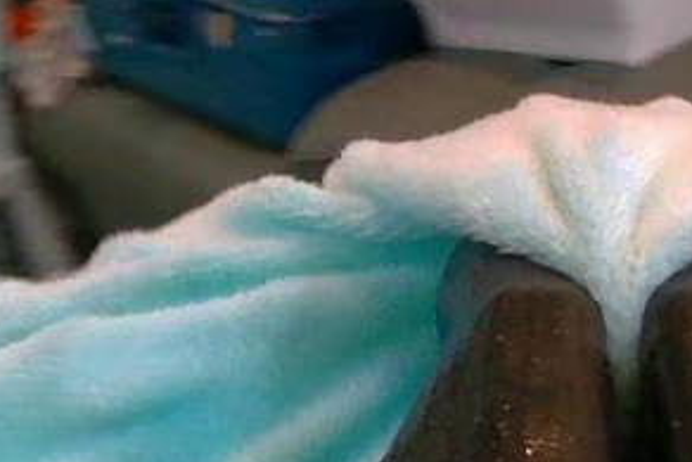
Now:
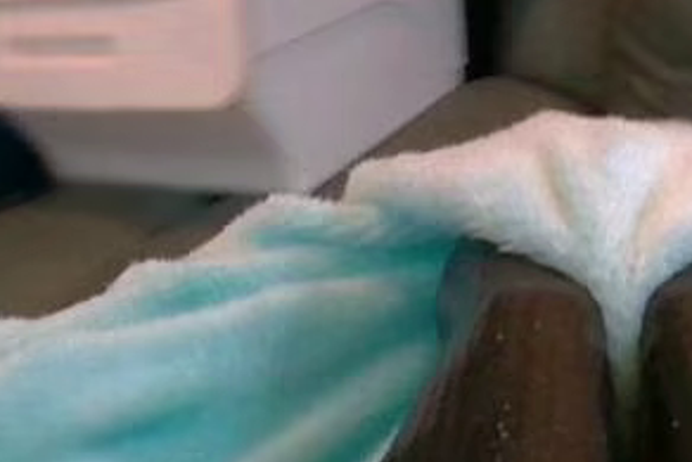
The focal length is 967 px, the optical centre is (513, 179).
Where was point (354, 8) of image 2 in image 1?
out of view
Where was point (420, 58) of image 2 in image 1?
out of view
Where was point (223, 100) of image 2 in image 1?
out of view
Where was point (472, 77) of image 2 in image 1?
out of view
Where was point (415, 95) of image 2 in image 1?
out of view
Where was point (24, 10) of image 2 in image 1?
out of view
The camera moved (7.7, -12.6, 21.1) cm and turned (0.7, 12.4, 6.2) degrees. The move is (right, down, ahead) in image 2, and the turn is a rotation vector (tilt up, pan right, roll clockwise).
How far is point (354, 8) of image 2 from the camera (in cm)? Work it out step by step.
Same point in image 1: out of view, so can't triangulate
Depth: about 84.4 cm
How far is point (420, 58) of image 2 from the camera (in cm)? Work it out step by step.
Same point in image 1: out of view, so can't triangulate
Depth: about 97.2 cm
